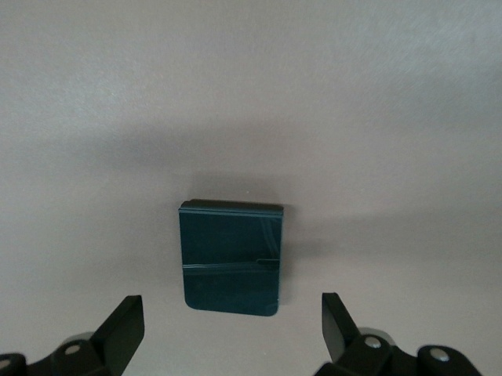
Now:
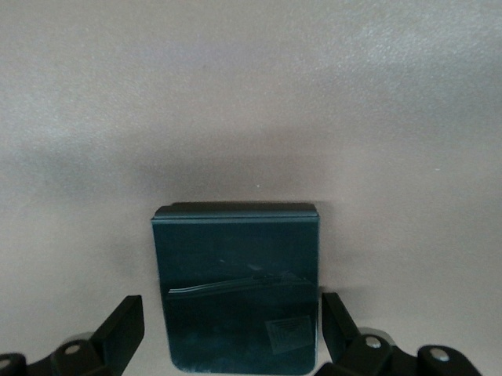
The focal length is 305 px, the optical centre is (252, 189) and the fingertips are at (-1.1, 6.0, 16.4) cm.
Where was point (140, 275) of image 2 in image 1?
[167, 245]
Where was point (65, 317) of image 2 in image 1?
[114, 270]
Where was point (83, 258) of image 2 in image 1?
[130, 230]
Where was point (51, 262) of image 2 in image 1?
[109, 232]
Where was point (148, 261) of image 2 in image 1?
[173, 235]
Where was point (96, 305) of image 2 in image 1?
[136, 262]
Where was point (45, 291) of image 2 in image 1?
[102, 251]
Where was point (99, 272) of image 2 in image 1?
[139, 241]
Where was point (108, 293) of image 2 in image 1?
[144, 255]
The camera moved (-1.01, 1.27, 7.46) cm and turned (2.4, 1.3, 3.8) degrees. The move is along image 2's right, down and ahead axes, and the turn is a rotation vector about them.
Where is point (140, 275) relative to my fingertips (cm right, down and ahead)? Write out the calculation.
In image 1: (167, 245)
Lens distortion: small
With the camera's turn undone = (167, 245) rotated by (-2.4, -1.3, -3.8) degrees = (163, 265)
Parallax in x = 163 - 140 = 23 px
Pixels from centre = 163 - 252 = -89 px
Depth = (focal length * move right - pixels from centre * move ahead) / parallax = (305 * (-1.01) - (-89) * 7.46) / 23 = (-308.05 - (-663.94)) / 23 = 355.89 / 23 = 15.5 cm
Right of the camera = (x - centre x) * depth / focal length = (140 - 252) * 15.5 / 305 = -5.7 cm
Down from the camera = (y - centre y) * depth / focal length = (275 - 189) * 15.5 / 305 = 4.4 cm
Offset = (right, down, depth) - fingertips = (-5.7, 4.4, 15.5) - (-1.1, 6.0, 16.4) = (-4.6, -1.6, -0.9) cm
Between the fingers? maybe
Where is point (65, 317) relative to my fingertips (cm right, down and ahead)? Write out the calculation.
In image 1: (114, 270)
Lens distortion: small
With the camera's turn undone = (114, 270) rotated by (-2.4, -1.3, -3.8) degrees = (110, 294)
Parallax in x = 110 - 65 = 45 px
Pixels from centre = 110 - 252 = -142 px
Depth = (focal length * move right - pixels from centre * move ahead) / parallax = (305 * (-1.01) - (-142) * 7.46) / 45 = (-308.05 - (-1059.32)) / 45 = 751.27 / 45 = 16.7 cm
Right of the camera: about -10.4 cm
Down from the camera: about 7.1 cm
Offset = (right, down, depth) - fingertips = (-10.4, 7.1, 16.7) - (-1.1, 6.0, 16.4) = (-9.3, 1.1, 0.3) cm
Between the fingers? no
